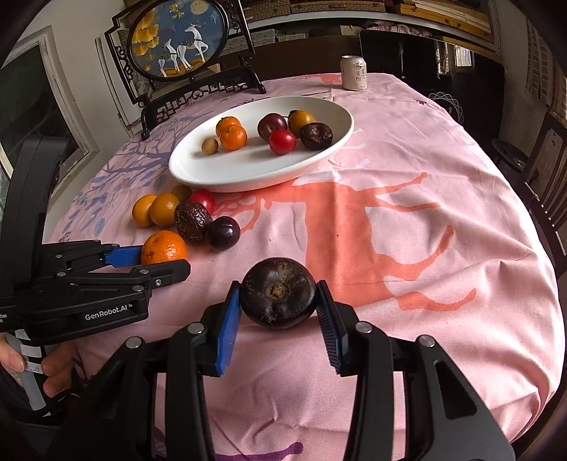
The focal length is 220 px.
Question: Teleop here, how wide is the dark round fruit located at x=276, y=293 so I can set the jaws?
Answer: 3.8 centimetres, roughly.

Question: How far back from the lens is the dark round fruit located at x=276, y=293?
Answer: The depth is 10.4 centimetres.

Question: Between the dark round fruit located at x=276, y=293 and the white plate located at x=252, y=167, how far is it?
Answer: approx 18.3 centimetres

